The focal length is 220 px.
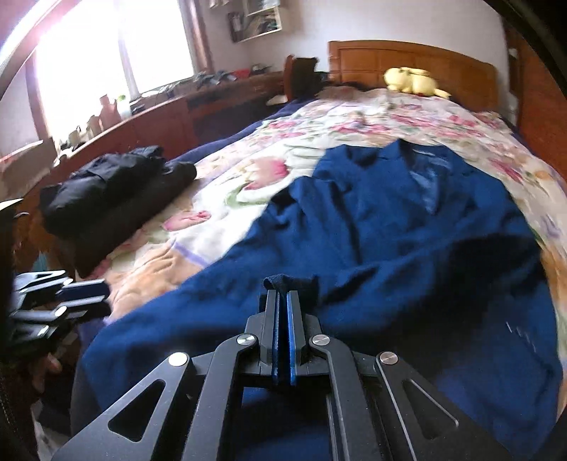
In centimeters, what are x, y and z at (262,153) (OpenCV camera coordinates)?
(-5.3, -20.1, 47.3)

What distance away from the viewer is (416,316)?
13.3 cm

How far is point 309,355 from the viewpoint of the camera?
0.072m

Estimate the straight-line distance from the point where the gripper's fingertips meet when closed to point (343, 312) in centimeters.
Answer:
4.6

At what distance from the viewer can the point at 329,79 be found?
140.6cm

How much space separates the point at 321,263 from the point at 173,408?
0.554 ft

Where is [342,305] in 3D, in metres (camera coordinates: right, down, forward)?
(0.042, 0.047, 0.153)

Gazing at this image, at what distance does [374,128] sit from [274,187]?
47.0 centimetres

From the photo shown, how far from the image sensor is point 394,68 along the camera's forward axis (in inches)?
40.24

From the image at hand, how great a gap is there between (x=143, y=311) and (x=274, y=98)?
1701 millimetres

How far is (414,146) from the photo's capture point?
0.387 metres

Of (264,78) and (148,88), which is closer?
(148,88)

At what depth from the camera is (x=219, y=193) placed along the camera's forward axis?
350 millimetres

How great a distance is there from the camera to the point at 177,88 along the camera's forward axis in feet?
3.646

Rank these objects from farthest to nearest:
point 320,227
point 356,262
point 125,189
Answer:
point 125,189 > point 320,227 > point 356,262

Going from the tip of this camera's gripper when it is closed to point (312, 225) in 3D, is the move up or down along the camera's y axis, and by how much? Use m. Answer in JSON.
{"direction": "up", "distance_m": 0.053}

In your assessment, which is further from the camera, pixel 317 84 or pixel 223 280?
pixel 317 84

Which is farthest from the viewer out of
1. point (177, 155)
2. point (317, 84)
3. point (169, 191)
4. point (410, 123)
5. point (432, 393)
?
point (317, 84)

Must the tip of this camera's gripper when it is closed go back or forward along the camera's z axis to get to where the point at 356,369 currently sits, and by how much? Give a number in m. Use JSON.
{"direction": "back", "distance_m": 0.071}

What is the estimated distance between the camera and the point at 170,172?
0.400 m

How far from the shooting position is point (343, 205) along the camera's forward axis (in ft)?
0.829

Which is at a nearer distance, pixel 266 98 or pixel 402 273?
pixel 402 273

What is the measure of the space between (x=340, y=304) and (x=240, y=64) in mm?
2254

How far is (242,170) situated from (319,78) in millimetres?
1458

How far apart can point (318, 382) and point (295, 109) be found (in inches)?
44.17

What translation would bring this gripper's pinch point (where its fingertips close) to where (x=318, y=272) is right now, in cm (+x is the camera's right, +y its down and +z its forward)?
(2.7, -1.0, 5.9)

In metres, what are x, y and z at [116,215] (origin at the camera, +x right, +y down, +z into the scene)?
(-0.303, -0.047, 0.303)
